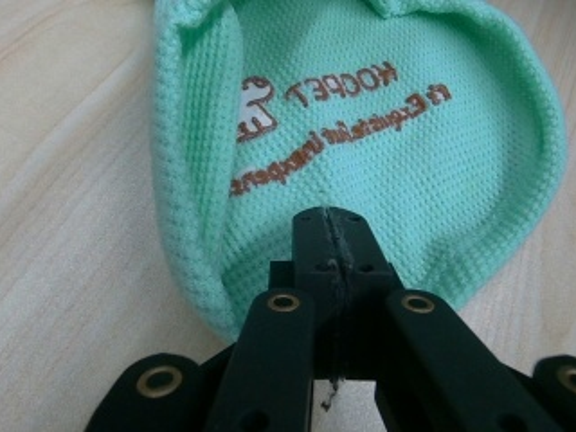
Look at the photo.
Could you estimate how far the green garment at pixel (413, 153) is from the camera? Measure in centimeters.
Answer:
Approximately 11.2 cm
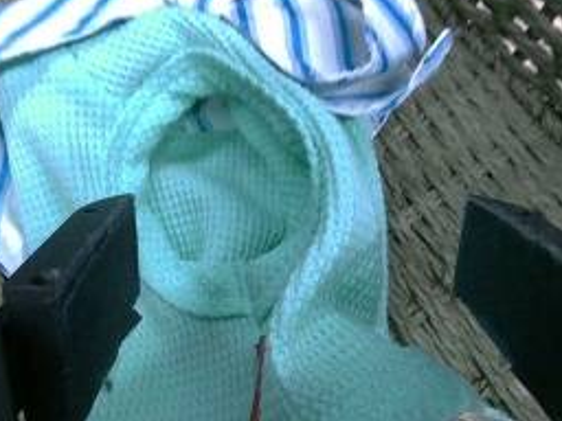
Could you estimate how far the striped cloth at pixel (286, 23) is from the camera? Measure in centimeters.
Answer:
Approximately 13.1 cm
